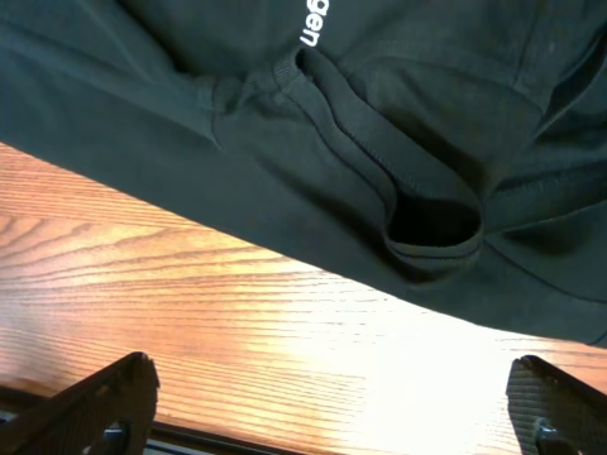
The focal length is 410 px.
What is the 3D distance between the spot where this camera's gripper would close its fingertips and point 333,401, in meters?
0.254

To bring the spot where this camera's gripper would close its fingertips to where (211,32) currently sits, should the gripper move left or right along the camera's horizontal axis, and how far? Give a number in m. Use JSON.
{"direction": "left", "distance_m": 0.057}

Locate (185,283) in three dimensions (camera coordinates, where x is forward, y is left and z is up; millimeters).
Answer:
(332, 93, -45)

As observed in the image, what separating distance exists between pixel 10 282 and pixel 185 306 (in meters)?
0.190

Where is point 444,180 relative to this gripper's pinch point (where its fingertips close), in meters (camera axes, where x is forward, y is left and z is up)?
(0.105, -0.064, 0.058)

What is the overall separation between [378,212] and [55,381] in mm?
403

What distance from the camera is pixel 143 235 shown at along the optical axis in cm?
32.8

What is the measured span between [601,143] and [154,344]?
1.172ft

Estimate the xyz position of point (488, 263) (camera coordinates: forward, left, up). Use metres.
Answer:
(0.214, -0.100, -0.019)

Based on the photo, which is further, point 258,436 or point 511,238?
point 258,436

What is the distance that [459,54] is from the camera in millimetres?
187

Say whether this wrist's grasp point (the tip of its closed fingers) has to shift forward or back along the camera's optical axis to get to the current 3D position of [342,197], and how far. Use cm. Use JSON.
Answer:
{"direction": "forward", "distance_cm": 13.5}

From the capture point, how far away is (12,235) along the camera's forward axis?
37.7 cm

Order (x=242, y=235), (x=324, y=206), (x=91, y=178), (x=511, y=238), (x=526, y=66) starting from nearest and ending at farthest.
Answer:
(x=526, y=66) < (x=511, y=238) < (x=324, y=206) < (x=242, y=235) < (x=91, y=178)

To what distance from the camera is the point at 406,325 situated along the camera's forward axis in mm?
280

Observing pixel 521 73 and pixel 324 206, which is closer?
pixel 521 73

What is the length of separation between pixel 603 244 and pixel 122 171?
0.293 meters

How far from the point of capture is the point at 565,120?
187 mm

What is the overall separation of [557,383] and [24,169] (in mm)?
391

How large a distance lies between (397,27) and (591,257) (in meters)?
0.146

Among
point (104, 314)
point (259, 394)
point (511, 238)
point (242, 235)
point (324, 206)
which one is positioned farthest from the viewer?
point (104, 314)

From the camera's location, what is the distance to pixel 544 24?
0.173m

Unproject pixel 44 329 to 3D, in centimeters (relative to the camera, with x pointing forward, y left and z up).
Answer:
(41.2, 24.9, -9.8)

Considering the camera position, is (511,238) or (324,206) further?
(324,206)

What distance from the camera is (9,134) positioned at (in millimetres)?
319

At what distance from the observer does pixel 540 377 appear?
0.078 m

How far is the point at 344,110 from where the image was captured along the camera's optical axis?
210 millimetres
